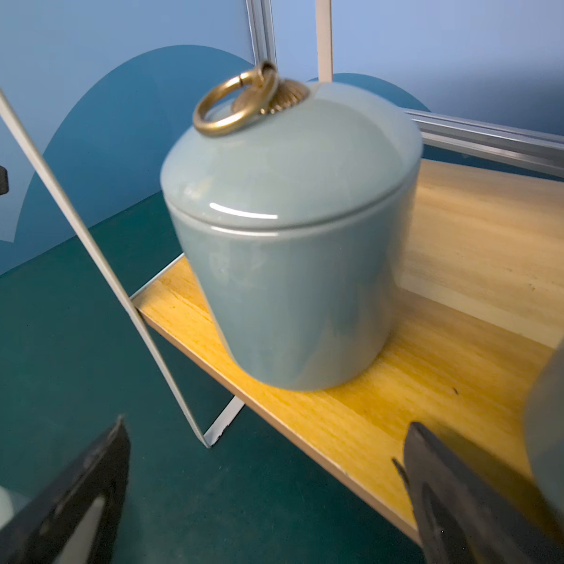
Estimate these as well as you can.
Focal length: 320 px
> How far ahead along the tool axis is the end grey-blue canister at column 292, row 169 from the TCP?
Close to 1.7 cm.
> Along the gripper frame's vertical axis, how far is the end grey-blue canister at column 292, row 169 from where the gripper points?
It's 7.3 cm up in the gripper's frame.
